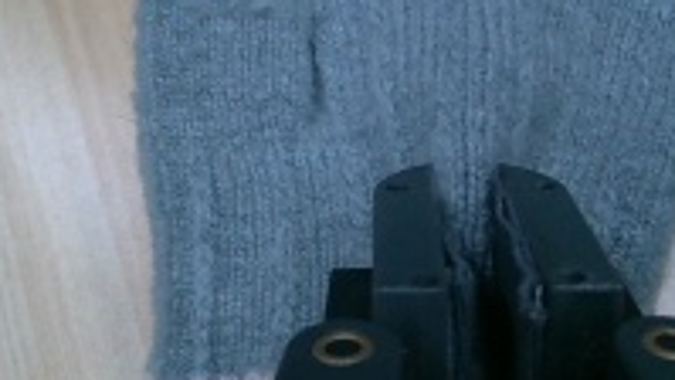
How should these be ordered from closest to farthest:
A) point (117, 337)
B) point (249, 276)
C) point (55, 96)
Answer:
point (249, 276)
point (117, 337)
point (55, 96)

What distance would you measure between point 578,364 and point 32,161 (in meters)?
0.19

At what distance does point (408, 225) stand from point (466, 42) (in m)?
0.04

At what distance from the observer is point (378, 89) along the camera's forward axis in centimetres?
12.1

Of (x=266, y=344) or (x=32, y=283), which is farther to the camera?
(x=32, y=283)

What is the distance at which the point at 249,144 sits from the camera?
12.0 centimetres

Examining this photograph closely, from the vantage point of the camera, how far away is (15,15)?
0.774 ft

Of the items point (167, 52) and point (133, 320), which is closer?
point (167, 52)

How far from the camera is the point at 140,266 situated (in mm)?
210

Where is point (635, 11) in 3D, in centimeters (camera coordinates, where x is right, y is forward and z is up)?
(5.0, 11.8, 3.0)

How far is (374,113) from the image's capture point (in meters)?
0.12

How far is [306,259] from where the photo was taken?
0.375 ft

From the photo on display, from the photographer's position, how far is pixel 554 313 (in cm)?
7.3

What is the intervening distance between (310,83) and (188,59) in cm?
2.0

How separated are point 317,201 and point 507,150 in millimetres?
30

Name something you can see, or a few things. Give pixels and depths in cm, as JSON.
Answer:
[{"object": "held glove", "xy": [466, 76], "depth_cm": 11.7}]

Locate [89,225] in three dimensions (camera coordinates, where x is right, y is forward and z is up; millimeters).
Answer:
(-69, 215, -10)

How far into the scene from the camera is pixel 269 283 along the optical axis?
0.12 metres
